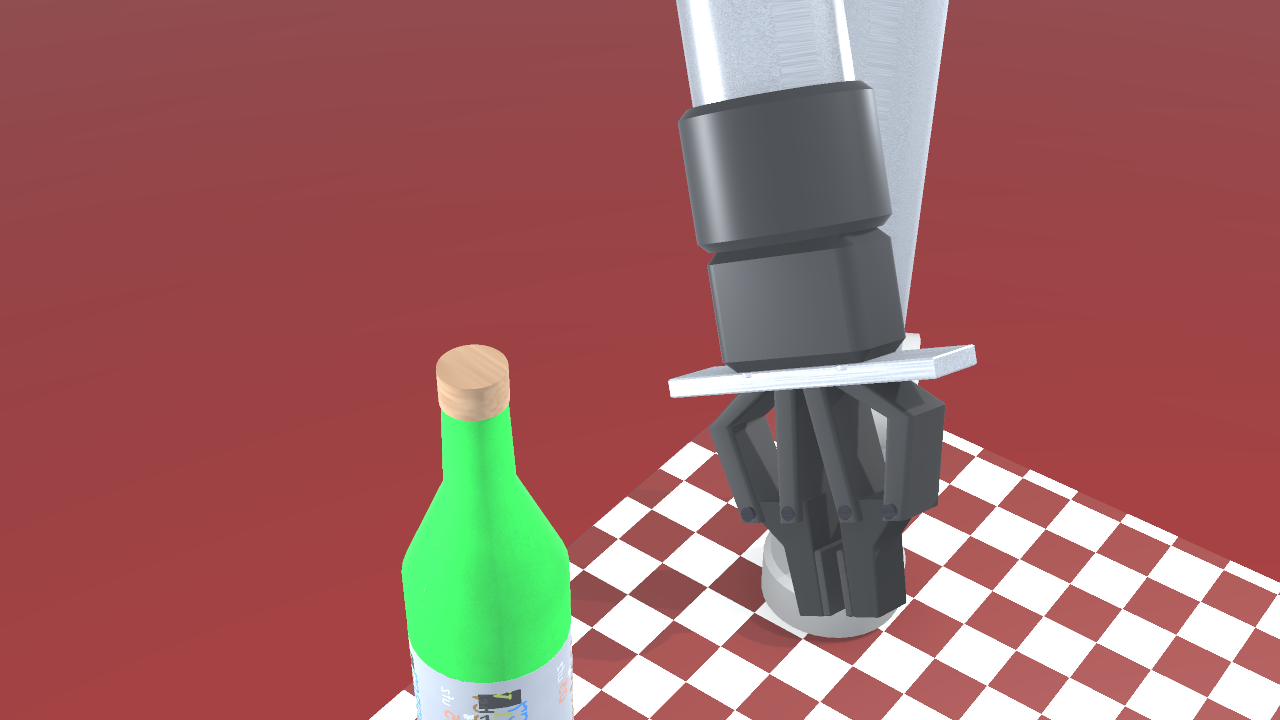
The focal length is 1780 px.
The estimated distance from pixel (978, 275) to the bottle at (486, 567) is 2.1 m.
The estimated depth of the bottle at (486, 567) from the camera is 0.8 m.
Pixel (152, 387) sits 2.5 m from the camera.
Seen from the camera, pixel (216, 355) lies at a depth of 2.6 m.
